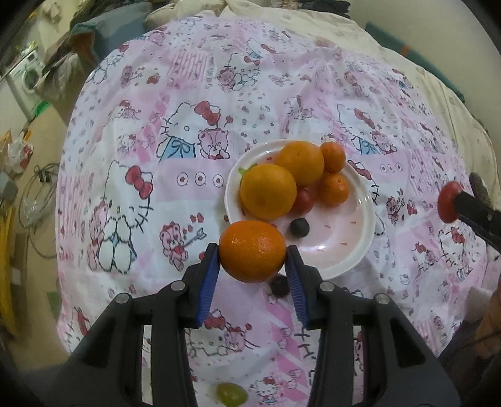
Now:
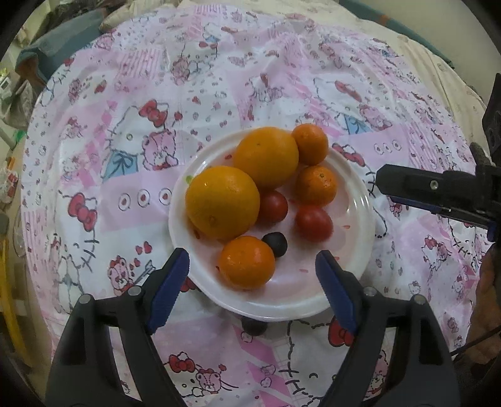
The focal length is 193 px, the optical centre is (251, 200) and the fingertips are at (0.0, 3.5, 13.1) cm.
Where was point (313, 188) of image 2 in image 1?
[331, 190]
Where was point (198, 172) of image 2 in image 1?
[247, 166]
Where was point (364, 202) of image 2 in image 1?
[368, 207]
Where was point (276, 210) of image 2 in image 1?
[306, 203]
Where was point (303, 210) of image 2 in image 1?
[322, 205]
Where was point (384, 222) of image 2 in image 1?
[382, 224]
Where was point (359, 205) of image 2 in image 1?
[364, 208]
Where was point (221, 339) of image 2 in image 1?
[251, 300]
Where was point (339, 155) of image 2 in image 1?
[352, 169]
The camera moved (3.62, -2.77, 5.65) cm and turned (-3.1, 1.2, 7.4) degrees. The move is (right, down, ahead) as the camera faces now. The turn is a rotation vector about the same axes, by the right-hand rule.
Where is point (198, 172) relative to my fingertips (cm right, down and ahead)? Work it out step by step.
Match in image 1: (247, 166)
Lens distortion: small
With the camera's turn undone = (247, 166) rotated by (3.1, -1.2, -7.4) degrees = (238, 156)
Shift in x = 238 - 198 = 40 px
Pixels from centre = 238 - 251 = -13 px
Depth = (focal length × move right - pixels from centre × move ahead) / shift = (193 × 3.62 - (-13) × 5.65) / 40 = (698.66 - (-73.45)) / 40 = 772.11 / 40 = 19.3 cm
Right of the camera ≈ -5.6 cm
Down from the camera ≈ -3.0 cm
Offset = (right, down, depth) - fingertips = (-5.6, -3.0, 19.3) - (0.0, 3.5, 13.1) = (-5.6, -6.5, 6.2) cm
Between the fingers? no
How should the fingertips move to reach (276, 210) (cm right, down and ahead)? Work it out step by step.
Match in image 1: (306, 203)
Lens distortion: small
With the camera's turn undone = (306, 203) rotated by (3.1, -1.2, -7.4) degrees = (301, 186)
Shift in x = 301 - 276 = 25 px
Pixels from centre = 301 - 251 = 50 px
Depth = (focal length × move right - pixels from centre × move ahead) / shift = (193 × 3.62 - 50 × 5.65) / 25 = (698.66 - 282.5) / 25 = 416.16 / 25 = 16.6 cm
Right of the camera = (x - centre x) × depth / focal length = (276 - 251) × 16.6 / 193 = 2.2 cm
Down from the camera = (y - centre y) × depth / focal length = (210 - 200) × 16.6 / 193 = 0.9 cm
Offset = (right, down, depth) - fingertips = (2.2, 0.9, 16.6) - (0.0, 3.5, 13.1) = (2.2, -2.6, 3.5) cm
Between the fingers? no
